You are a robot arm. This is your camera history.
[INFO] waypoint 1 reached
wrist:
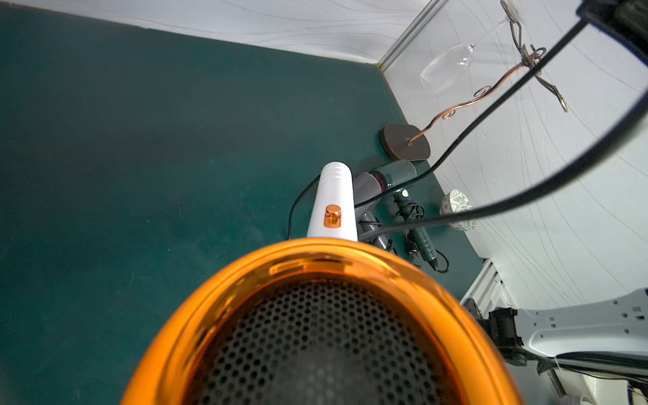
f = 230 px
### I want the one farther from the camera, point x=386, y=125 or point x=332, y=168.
Point x=386, y=125.

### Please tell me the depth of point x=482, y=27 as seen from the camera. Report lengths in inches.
24.4 inches.

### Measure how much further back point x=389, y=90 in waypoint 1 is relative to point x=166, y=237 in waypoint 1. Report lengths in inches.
18.9 inches.

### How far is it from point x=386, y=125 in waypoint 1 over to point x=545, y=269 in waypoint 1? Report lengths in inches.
23.2 inches.

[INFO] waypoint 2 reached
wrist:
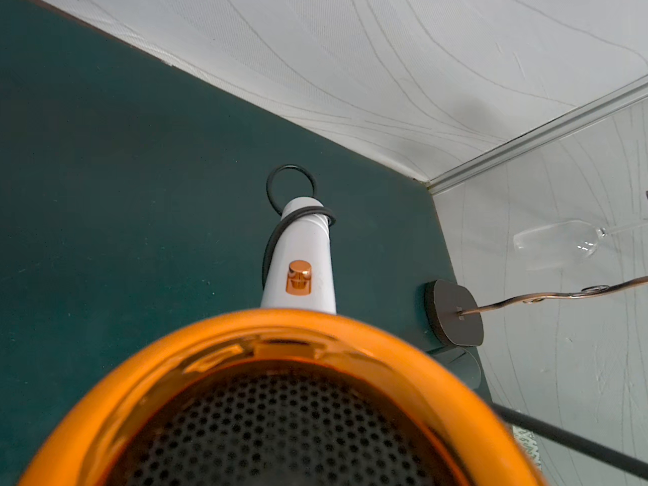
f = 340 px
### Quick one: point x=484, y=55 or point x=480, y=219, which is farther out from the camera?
Point x=480, y=219.

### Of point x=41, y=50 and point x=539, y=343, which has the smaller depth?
Point x=41, y=50.

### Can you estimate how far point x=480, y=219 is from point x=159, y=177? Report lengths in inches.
29.8 inches.

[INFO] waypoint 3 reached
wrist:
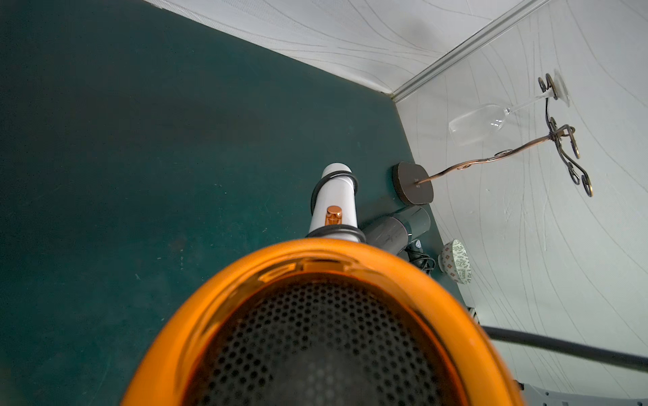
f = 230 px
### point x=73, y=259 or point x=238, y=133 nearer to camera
Point x=73, y=259.

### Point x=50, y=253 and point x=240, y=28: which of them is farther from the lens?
Point x=240, y=28.

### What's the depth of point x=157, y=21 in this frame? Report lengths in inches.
12.0 inches.

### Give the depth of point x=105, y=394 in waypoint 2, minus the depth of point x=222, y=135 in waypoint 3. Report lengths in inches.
-10.2 inches.

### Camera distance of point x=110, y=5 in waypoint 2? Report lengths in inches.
11.9 inches.

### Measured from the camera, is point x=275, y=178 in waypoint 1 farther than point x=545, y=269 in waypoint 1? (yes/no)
No.

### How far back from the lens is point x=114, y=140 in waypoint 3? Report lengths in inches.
9.3 inches.

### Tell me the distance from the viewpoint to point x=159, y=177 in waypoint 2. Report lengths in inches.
12.7 inches.

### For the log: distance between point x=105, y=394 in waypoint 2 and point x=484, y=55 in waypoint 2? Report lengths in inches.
23.8 inches.

